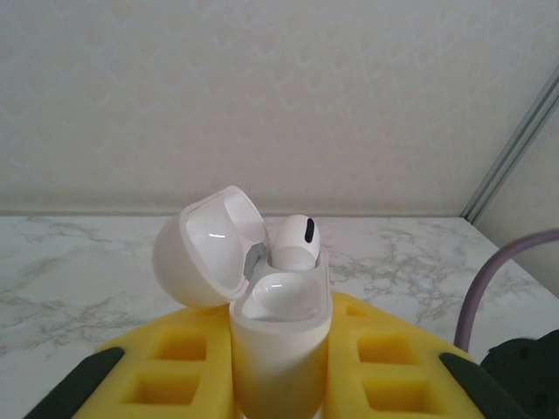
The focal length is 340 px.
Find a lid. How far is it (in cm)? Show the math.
Location: (214, 249)
Endpoints: (188, 206), (235, 299)
Apparent span = √((235 − 188)² + (299 − 206)²) = 104 px
Real span ≈ 2.2 cm
Depth = focal length × real span / apparent span = 340 × 2.2 / 104 = 7.2 cm
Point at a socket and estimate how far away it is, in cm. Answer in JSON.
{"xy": [280, 297], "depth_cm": 7.8}
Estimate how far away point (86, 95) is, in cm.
46.1
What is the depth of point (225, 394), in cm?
5.6
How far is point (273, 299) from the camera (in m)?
0.08
